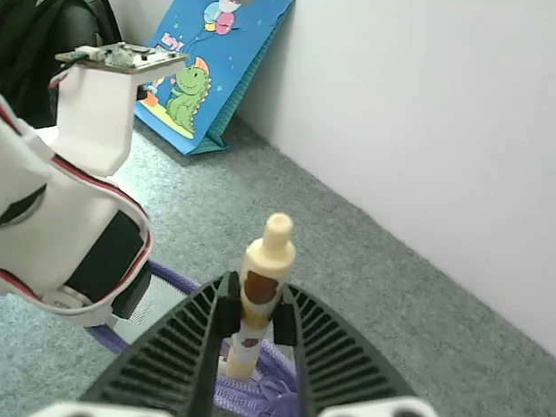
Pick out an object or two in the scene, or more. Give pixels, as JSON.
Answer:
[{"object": "pen", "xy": [258, 286]}]

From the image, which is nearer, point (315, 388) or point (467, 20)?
point (315, 388)

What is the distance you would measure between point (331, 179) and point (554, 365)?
321 mm

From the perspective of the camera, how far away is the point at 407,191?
491 millimetres

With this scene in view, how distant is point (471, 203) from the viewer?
447mm

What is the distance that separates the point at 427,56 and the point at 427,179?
13.5cm

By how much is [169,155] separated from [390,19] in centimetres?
32.2

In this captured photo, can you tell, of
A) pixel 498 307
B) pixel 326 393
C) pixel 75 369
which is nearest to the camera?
pixel 326 393

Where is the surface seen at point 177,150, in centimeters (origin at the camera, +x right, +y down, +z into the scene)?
(-14.1, -8.1, 56.6)

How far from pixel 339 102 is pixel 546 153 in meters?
0.23

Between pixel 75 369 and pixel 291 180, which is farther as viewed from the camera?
pixel 291 180

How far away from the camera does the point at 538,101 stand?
366 mm

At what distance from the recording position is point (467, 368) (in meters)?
0.40

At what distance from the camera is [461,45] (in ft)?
1.26

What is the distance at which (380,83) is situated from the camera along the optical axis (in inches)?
18.07

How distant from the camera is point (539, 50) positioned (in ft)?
1.13

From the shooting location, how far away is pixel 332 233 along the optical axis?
0.50 meters

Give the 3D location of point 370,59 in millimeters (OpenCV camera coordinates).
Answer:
(103, -166, 455)
